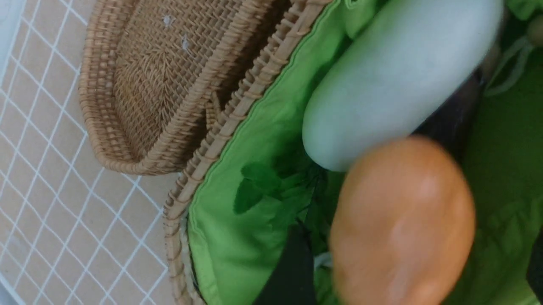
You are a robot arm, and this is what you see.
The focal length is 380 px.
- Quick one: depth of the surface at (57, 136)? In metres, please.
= 0.445
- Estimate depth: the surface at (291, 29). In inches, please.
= 6.4
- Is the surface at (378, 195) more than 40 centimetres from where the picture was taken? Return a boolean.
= False
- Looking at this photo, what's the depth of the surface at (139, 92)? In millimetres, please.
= 301
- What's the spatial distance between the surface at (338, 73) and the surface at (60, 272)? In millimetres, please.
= 472
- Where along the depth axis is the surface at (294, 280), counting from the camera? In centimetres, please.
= 8.2
